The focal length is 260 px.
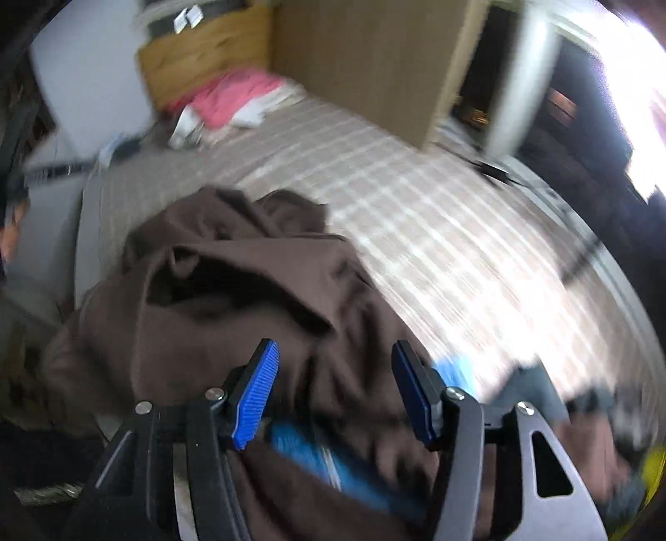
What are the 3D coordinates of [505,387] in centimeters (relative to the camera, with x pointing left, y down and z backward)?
(-17.1, 10.7, -19.5)

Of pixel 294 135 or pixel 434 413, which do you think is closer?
pixel 434 413

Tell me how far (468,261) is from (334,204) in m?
0.177

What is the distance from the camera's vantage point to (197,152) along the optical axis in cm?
39.5

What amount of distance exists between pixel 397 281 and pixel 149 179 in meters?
0.469

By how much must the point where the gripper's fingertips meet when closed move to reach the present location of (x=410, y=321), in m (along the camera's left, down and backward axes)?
(-0.073, 0.005, -0.105)

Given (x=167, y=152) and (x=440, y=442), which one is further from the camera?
(x=167, y=152)

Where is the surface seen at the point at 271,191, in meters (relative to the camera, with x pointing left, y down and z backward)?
(0.082, -0.117, -0.326)

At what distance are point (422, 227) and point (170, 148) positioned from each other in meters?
0.520

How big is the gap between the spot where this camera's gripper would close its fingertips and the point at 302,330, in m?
0.050

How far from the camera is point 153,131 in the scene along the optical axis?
0.493 meters

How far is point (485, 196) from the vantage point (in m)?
0.319

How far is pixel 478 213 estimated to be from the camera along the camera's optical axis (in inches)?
11.90

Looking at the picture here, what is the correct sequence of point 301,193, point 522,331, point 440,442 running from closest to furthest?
1. point 440,442
2. point 522,331
3. point 301,193

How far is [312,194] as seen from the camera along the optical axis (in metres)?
0.320

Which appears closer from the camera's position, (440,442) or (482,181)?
(440,442)

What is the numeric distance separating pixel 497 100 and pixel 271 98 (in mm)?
426

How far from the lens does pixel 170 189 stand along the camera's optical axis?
345mm

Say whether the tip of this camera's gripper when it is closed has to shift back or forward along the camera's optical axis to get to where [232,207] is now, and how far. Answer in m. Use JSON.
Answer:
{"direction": "forward", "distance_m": 0.117}

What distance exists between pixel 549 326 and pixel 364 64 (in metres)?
0.499

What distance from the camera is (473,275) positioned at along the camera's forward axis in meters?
0.257

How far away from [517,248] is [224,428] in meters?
0.359

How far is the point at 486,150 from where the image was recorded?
356mm

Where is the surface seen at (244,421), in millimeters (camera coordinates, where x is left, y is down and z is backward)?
(28, 45, -69)

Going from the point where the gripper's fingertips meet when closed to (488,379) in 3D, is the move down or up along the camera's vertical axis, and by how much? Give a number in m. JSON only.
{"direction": "down", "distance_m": 0.061}

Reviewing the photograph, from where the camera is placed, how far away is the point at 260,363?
0.096 meters

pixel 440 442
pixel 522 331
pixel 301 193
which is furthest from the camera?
pixel 301 193
